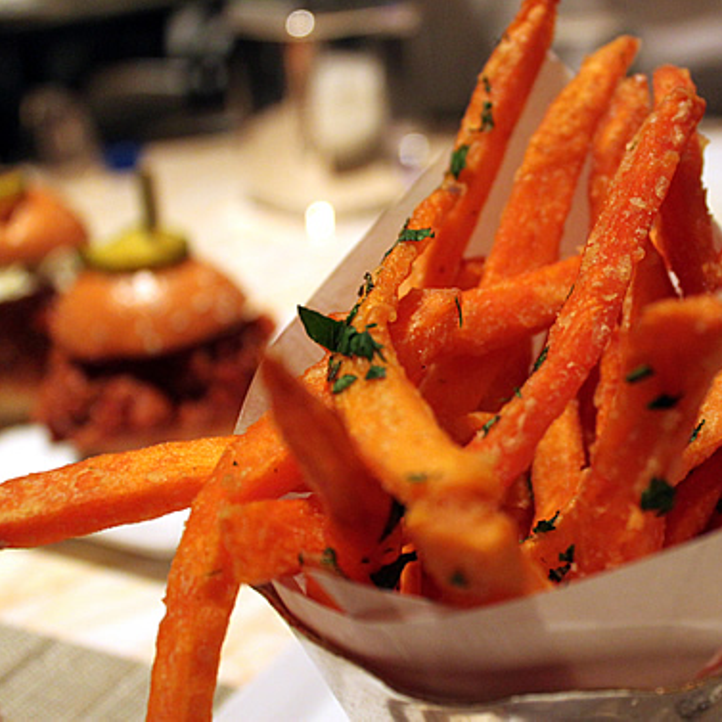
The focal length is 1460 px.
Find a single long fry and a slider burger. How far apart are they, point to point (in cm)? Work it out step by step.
Single long fry: pixel (596, 286), depth ≈ 26.0 cm
Slider burger: pixel (148, 345), depth ≈ 47.8 cm
Offset in the image plane ≈ 13.8 cm
Depth offset = 47.8 − 26.0 = 21.8 cm
Total distance = √(offset in the image plane² + depth offset²) = √(13.8² + 21.8²) = 25.8 cm
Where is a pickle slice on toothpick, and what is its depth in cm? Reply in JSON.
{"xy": [140, 240], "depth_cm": 48.7}
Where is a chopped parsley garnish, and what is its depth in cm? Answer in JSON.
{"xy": [338, 336], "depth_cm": 25.9}
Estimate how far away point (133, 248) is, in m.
0.48
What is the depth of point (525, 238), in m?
0.30
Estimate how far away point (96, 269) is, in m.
0.49
